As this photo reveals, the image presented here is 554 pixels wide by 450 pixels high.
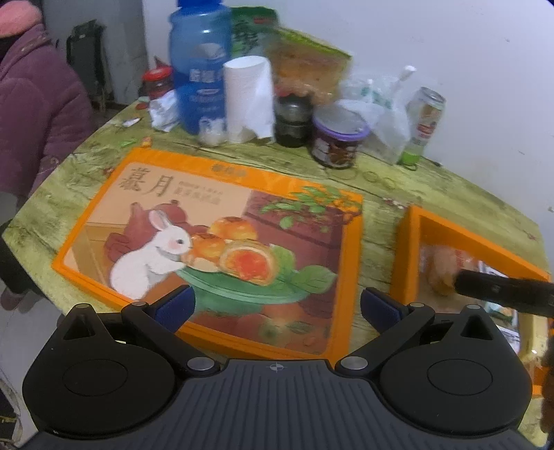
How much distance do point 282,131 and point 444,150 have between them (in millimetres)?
371

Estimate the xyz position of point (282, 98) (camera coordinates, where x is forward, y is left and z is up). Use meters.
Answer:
(0.438, -0.008, 0.235)

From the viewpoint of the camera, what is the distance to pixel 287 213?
1.121 ft

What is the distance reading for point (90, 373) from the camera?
0.149 feet

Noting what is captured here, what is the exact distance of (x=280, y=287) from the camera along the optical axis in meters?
0.281

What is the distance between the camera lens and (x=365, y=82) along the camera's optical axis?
1.389 feet

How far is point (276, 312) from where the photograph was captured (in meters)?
0.263

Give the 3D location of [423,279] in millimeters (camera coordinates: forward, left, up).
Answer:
(324, -209, -76)

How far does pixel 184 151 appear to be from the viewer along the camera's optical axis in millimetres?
452

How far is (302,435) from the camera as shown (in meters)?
0.038

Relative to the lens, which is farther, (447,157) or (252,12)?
(447,157)

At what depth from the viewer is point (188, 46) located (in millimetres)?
337

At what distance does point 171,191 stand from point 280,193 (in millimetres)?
154

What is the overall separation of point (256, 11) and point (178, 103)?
245mm

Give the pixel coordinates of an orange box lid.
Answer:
[221, 239]

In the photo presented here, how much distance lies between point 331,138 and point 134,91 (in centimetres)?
202.5

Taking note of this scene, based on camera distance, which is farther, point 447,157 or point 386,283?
point 447,157
